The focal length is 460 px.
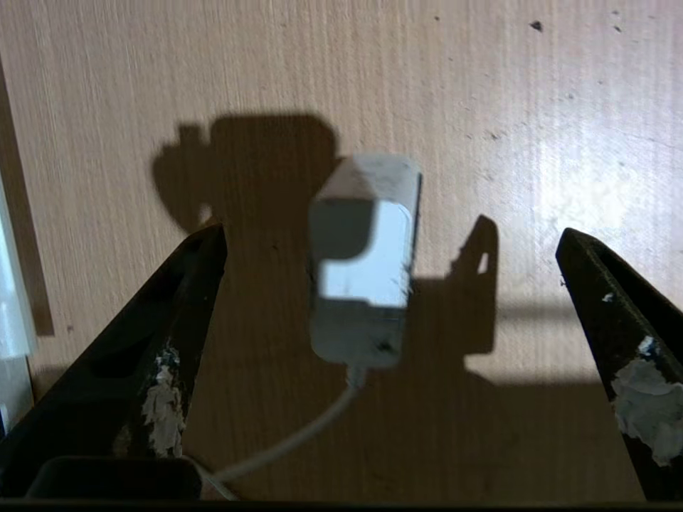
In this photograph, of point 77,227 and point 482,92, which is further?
point 77,227

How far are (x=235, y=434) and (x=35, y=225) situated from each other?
13.0 centimetres

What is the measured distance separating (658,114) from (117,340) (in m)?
0.18

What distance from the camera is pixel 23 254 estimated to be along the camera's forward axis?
0.698 ft

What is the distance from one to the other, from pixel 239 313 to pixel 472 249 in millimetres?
99

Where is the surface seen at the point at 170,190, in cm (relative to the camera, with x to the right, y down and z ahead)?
(-7.2, -2.7, 19.6)

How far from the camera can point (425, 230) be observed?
17.8cm

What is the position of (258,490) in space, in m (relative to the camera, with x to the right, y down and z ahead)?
(-0.037, 0.104, 0.202)

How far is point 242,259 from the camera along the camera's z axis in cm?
19.3

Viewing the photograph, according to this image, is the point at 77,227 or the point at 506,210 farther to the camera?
the point at 77,227

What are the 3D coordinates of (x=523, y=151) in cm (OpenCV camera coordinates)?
(6.7, -3.9, 16.8)

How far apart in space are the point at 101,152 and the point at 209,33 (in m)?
0.07

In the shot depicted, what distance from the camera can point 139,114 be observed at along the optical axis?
19.6 cm

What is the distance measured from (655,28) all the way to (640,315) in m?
0.13

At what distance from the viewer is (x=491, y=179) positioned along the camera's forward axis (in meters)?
0.17

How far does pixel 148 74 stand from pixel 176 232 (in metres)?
0.07

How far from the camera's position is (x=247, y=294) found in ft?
0.64

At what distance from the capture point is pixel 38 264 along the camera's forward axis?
21.2 centimetres

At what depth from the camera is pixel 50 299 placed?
212mm

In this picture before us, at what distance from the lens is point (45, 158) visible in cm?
20.6
